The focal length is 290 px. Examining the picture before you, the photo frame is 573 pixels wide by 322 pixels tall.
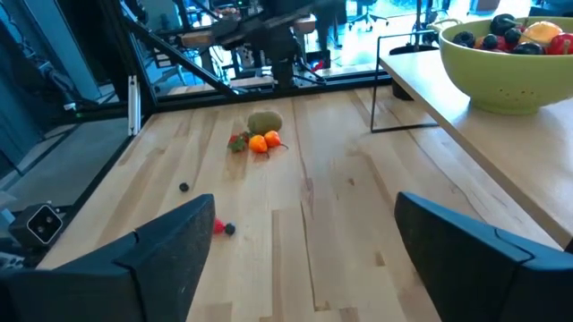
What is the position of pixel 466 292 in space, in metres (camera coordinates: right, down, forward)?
(0.046, 0.033, 0.073)

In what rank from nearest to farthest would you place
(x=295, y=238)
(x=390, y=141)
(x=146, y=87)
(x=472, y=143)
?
1. (x=472, y=143)
2. (x=295, y=238)
3. (x=390, y=141)
4. (x=146, y=87)

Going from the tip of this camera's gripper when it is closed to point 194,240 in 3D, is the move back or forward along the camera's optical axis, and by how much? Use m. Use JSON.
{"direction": "back", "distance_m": 0.023}

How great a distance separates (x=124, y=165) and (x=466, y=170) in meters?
0.612

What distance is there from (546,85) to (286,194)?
322 mm

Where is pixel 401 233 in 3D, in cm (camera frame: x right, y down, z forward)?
(4.1, 2.6, 10.4)

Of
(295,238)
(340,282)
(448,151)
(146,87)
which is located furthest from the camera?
(146,87)

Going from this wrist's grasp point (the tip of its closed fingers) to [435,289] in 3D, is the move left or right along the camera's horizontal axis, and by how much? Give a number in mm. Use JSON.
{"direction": "right", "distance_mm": 34}

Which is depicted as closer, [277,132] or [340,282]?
[340,282]

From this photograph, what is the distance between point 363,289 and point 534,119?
240mm

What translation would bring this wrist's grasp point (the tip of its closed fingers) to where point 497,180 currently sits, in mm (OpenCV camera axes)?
(161, -3, 124)

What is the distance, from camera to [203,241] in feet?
0.309

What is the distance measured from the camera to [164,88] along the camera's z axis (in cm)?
85.4

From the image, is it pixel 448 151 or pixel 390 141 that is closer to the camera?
pixel 448 151

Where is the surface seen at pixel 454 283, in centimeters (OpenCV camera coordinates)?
(4.5, 3.3, 7.7)

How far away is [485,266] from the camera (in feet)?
0.218

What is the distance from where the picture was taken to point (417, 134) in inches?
21.57

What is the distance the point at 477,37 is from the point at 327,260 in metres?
0.312

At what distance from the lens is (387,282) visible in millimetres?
315

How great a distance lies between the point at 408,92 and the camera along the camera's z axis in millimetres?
380

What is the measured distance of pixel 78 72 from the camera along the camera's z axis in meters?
3.048

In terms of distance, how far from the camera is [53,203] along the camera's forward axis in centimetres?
50.7

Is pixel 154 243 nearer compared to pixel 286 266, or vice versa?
pixel 154 243

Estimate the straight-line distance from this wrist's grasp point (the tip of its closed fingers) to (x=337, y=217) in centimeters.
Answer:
30.1

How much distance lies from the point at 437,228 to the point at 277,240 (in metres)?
0.311

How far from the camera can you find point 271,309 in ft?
0.995

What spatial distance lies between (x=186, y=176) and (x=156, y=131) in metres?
0.228
